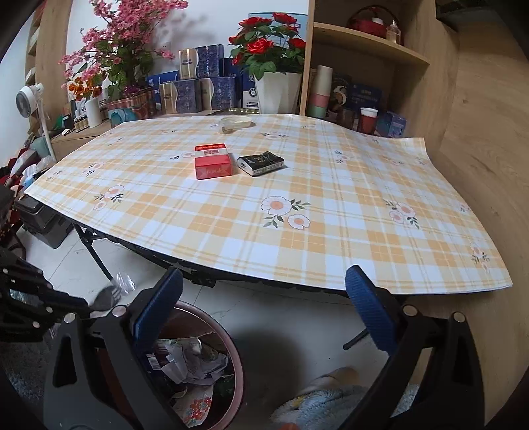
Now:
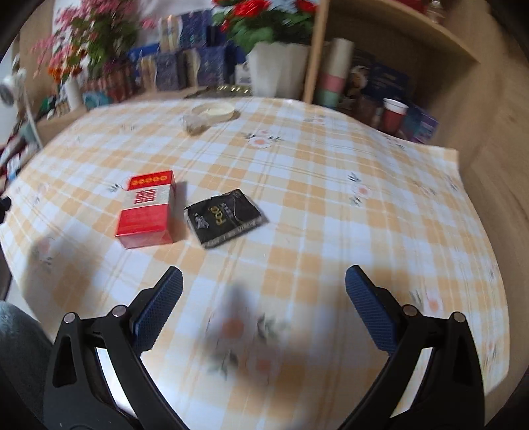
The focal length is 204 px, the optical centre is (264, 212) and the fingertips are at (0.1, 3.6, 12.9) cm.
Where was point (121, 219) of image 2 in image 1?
[196, 161]
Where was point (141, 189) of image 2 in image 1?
[206, 149]
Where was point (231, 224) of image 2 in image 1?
[269, 162]
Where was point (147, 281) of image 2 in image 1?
[218, 191]
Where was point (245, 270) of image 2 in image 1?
[278, 183]
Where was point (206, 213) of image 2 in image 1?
[252, 158]
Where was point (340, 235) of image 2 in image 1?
[331, 173]
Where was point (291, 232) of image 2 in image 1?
[302, 171]
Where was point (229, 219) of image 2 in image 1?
[267, 160]
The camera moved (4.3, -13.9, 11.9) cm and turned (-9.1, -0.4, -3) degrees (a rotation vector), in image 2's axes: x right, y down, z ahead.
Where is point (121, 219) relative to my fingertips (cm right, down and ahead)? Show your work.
Same point in image 1: (196, 161)
Lens distortion: too large to triangulate
Depth by eye ≈ 16.5 cm
Right of the camera ≈ -14.2 cm
Down from the camera ≈ 0.8 cm
Offset = (right, down, depth) - fingertips = (-14.2, 0.8, 16.5) - (0.1, 3.6, 12.9) = (-14.3, -2.8, 3.6) cm
Is that point where the fingertips would close? no
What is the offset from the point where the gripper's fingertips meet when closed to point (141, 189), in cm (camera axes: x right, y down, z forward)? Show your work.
Same point in image 1: (206, 149)
Lens distortion: noticeable, but triangulation still works here
Corrected for the turn = (206, 149) rotated by (9.1, 0.4, 3) degrees = (208, 108)
Disparity in y = 108 - 189 = -81 px
Pixels from centre = 108 - 212 = -104 px
Depth = (focal length × move down - pixels from centre × move ahead) / disparity = (204 × (-13.9) - (-104) × 11.9) / (-81) = (-2835.6 - (-1237.6)) / (-81) = -1598 / (-81) = 19.7 cm
Right of the camera ≈ -13.8 cm
Down from the camera ≈ -2.5 cm
Offset = (right, down, depth) - fingertips = (-13.8, -2.5, 19.7) - (0.1, 3.6, 12.9) = (-13.9, -6.1, 6.8) cm
Is that point where the fingertips would close? no
